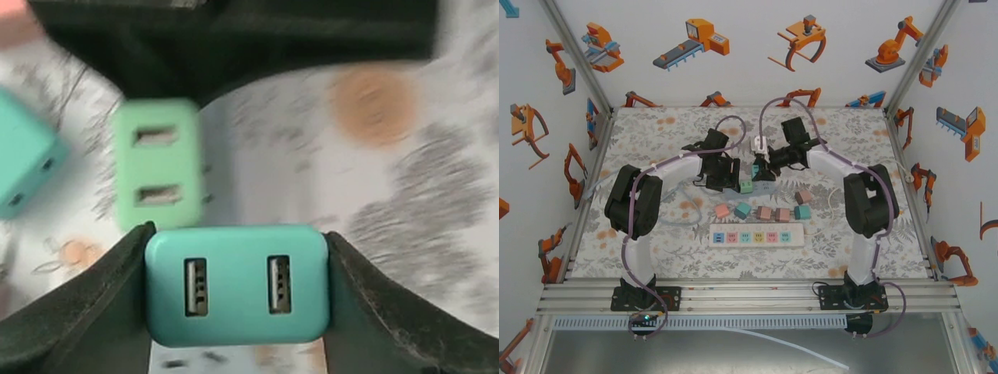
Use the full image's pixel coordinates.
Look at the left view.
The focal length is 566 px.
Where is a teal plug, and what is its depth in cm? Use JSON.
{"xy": [237, 286], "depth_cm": 12.1}
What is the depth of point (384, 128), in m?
0.255
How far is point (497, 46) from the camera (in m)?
0.269
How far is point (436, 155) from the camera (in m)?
0.255
